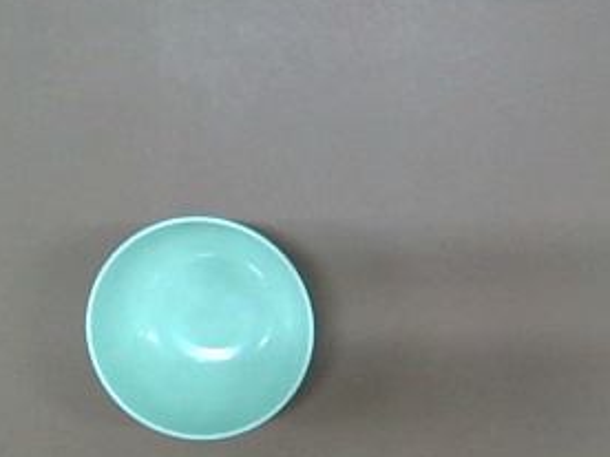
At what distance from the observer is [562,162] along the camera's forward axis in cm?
53.2

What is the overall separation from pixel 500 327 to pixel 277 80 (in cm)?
21.4

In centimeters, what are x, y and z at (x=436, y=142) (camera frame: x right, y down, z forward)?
(8.3, -5.5, 53.6)

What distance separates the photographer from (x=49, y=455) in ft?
1.932

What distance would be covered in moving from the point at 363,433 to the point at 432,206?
15.8 cm

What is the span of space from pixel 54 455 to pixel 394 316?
248mm

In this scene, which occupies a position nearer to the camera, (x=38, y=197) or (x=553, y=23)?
(x=553, y=23)

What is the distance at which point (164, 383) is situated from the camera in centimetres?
54.6

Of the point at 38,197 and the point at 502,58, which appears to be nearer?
the point at 502,58

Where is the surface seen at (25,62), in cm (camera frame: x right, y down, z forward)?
(-17.7, -10.6, 54.6)

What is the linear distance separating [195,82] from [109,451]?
254 mm

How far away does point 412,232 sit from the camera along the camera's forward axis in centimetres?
54.6

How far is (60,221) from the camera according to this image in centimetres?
56.2

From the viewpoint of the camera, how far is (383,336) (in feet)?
1.835

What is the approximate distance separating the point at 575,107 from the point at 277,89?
0.187 meters

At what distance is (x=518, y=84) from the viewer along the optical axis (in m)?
0.526

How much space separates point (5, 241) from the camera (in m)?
0.566

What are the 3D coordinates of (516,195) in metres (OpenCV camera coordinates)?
(0.134, -0.021, 0.537)

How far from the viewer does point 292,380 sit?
1.698 feet

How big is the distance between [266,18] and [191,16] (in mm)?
47
